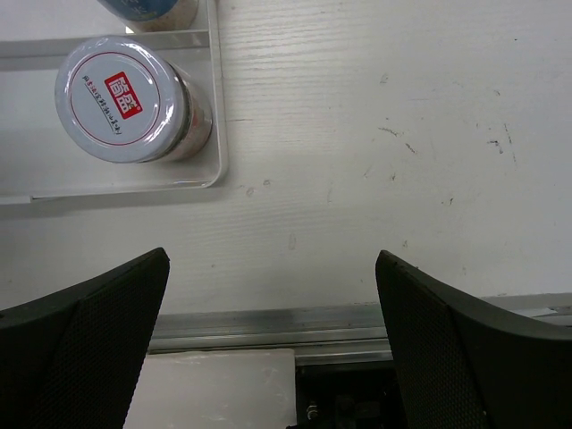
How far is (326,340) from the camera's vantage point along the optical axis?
1.003 ft

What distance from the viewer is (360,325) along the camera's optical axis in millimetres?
304

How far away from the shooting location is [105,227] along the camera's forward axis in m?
0.282

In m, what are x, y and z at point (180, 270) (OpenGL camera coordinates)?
(-0.088, -0.042, -0.289)

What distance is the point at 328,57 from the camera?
0.859 ft

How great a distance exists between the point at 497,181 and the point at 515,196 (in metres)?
0.020

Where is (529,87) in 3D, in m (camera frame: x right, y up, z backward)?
(0.187, 0.102, -0.267)

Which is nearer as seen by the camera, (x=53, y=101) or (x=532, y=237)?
(x=53, y=101)

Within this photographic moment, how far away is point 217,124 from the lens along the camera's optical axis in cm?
24.8

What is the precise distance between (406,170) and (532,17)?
0.470 ft

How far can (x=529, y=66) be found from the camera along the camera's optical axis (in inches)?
10.39

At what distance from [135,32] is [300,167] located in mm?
152

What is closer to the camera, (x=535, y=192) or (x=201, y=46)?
(x=201, y=46)

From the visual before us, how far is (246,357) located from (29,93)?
0.266 m

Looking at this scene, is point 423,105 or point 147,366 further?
point 147,366

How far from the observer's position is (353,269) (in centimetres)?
29.0

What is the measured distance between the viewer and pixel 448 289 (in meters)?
0.102

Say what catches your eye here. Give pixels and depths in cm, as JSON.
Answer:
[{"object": "counter", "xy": [402, 134], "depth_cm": 27.2}]
